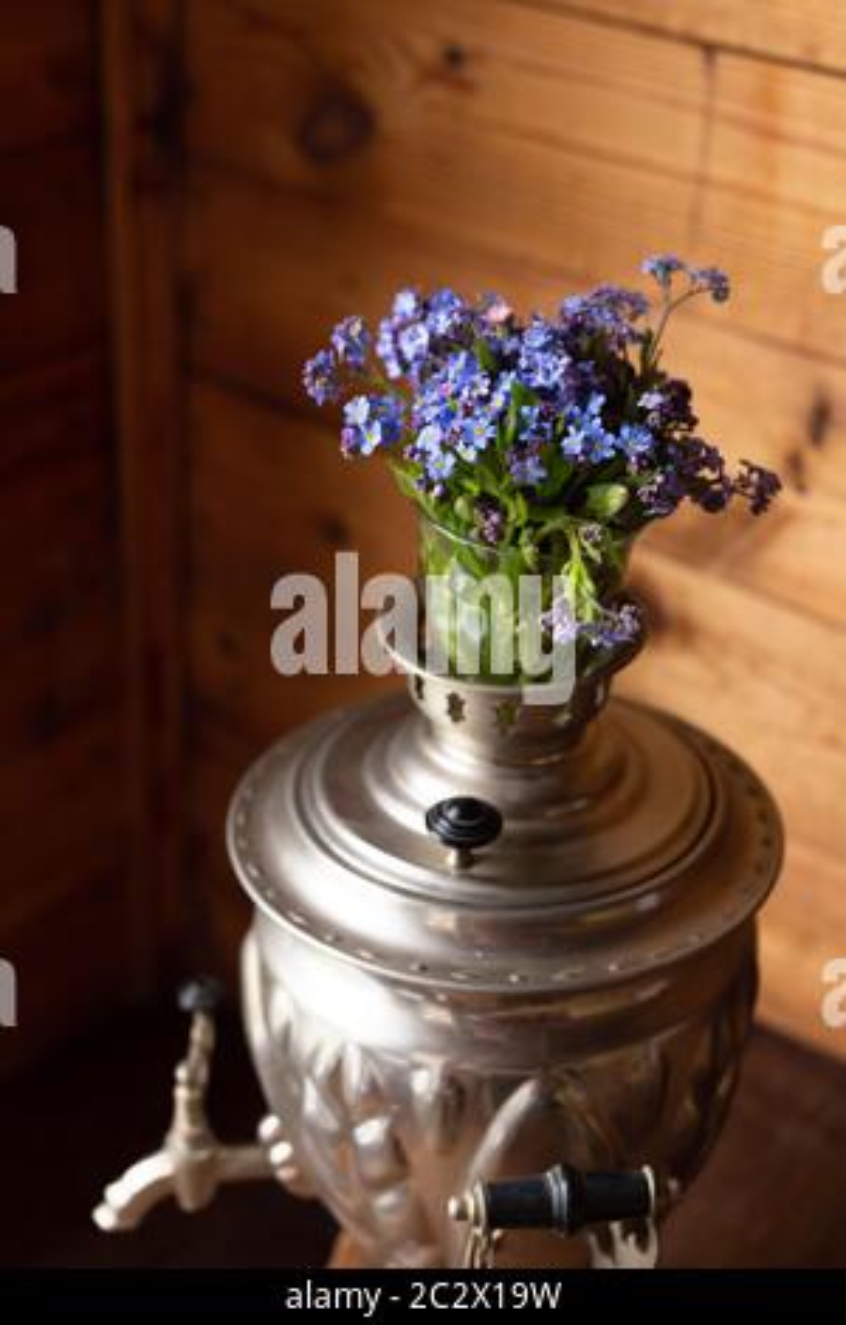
the samovar spigot at (193, 1134) depth (from camera) (inches): 50.2
the metal samovar at (497, 968) distance from lens (inches): 43.8
camera-to-bouquet of blue flowers distance (inches): 41.8
